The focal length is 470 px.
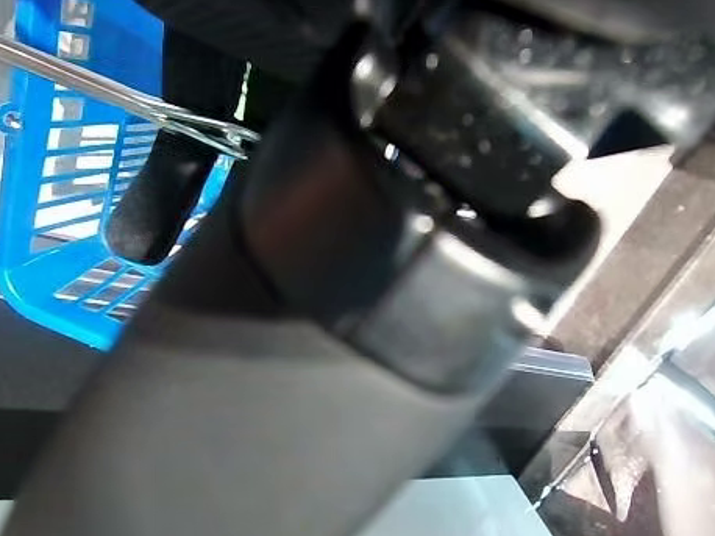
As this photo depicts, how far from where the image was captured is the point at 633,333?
919 millimetres

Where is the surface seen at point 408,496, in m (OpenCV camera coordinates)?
(0.094, 0.420, 0.877)

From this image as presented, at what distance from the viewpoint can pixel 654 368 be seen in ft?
3.35

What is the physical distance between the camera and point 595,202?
2.928 feet

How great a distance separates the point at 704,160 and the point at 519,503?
0.78 metres

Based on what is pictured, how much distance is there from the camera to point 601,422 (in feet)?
3.54

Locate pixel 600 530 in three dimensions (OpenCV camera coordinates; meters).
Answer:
(0.558, 0.604, 1.075)

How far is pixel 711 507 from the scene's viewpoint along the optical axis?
0.92m

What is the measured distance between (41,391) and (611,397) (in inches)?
40.95

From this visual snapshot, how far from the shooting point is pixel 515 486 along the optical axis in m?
1.03

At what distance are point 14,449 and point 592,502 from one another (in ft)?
3.77

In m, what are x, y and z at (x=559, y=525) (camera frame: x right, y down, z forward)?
(0.497, 0.634, 1.155)

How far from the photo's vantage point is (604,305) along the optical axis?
38.56 inches

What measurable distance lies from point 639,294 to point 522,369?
1.020 ft

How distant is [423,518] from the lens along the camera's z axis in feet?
2.81

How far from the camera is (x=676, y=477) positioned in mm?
971

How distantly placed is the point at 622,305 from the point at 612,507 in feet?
1.58
